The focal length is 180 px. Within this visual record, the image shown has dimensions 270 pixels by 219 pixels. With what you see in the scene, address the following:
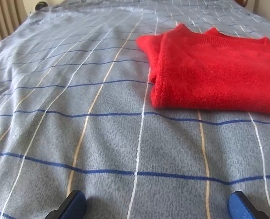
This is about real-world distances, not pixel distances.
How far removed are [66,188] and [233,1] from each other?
1446mm

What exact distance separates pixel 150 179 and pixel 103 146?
0.135 feet

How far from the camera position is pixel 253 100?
0.437ft

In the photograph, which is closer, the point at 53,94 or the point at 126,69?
the point at 53,94

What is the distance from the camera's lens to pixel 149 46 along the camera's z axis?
22.1 cm

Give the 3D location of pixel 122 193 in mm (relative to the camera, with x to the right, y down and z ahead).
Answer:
(-8, 47, 93)

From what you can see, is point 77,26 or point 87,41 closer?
point 87,41

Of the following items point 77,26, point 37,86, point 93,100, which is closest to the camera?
point 93,100

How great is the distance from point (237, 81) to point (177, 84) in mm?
64

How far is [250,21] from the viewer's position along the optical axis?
23.30 inches

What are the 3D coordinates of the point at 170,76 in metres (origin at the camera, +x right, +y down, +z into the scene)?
(0.030, -0.029, 0.150)

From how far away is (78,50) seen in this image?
0.282m

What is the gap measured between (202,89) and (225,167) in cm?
7.1

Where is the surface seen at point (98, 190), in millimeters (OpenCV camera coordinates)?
(-23, 47, 95)

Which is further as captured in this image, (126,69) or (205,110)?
(126,69)

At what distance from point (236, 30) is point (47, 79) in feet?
1.463

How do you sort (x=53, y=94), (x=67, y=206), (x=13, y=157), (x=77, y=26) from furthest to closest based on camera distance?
1. (x=77, y=26)
2. (x=53, y=94)
3. (x=13, y=157)
4. (x=67, y=206)

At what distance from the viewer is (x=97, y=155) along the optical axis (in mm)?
114

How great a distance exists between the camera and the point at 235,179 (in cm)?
9.1

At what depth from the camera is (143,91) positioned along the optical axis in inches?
6.64

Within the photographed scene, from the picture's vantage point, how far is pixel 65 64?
0.805ft

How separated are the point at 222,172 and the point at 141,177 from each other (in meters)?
0.052

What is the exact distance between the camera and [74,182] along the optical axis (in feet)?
0.330
